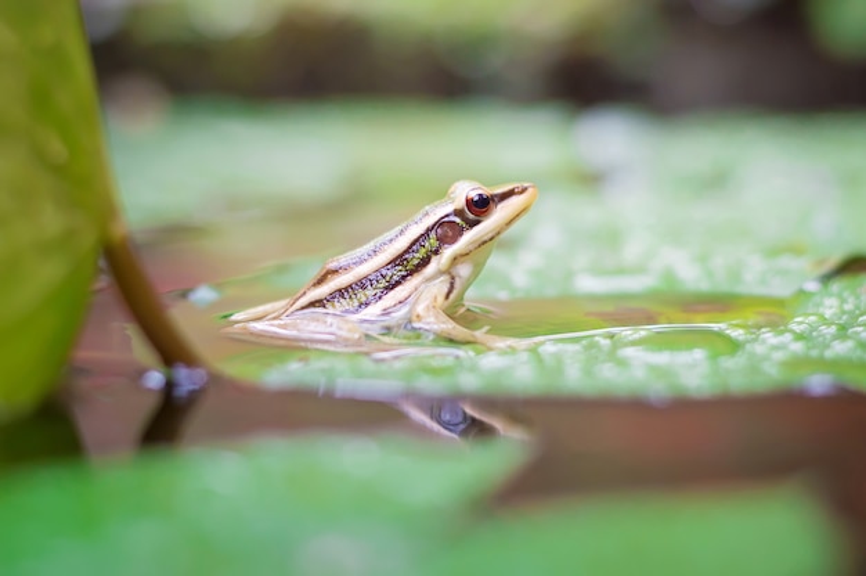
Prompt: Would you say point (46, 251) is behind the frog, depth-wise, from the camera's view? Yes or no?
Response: No

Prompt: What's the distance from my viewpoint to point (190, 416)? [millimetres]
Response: 147

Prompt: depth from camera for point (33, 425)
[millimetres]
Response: 145

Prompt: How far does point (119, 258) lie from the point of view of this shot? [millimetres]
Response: 145

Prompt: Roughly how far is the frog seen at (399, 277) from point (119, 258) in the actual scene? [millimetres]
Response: 57

